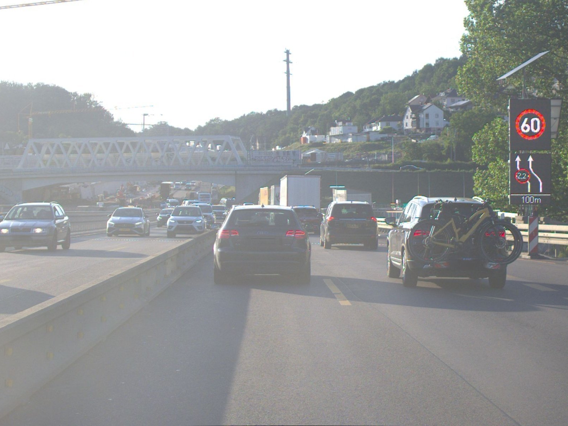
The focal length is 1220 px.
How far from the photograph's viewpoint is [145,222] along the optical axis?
192 ft

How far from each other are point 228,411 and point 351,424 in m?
1.00

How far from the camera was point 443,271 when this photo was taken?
19886 mm

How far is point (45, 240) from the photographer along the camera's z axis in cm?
3563

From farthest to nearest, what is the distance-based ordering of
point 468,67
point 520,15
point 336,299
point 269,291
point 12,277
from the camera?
point 468,67
point 520,15
point 12,277
point 269,291
point 336,299

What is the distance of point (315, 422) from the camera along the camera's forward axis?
8.36 meters

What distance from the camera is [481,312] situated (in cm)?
1661

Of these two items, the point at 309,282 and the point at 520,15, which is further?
the point at 520,15

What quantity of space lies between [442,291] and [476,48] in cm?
5899

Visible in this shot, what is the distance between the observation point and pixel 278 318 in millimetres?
15392

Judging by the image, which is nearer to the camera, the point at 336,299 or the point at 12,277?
the point at 336,299

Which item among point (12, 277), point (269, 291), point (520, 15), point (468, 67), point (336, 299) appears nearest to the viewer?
point (336, 299)

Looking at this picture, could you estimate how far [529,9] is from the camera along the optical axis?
75485 millimetres

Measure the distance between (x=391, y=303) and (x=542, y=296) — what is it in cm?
313

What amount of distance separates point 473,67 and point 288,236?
195 ft

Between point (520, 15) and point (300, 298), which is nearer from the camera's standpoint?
point (300, 298)

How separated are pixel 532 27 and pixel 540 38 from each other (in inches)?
48.4

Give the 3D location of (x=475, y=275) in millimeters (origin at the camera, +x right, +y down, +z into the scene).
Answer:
(3122, 1014, 19831)

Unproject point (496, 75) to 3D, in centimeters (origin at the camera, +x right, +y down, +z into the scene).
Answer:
(1344, -867, 7705)

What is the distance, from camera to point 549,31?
73790 mm

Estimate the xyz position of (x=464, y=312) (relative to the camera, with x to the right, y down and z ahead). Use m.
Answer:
(2.46, 1.35, 16.54)

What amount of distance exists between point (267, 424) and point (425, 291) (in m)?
12.4

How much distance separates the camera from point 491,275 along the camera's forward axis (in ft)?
66.1
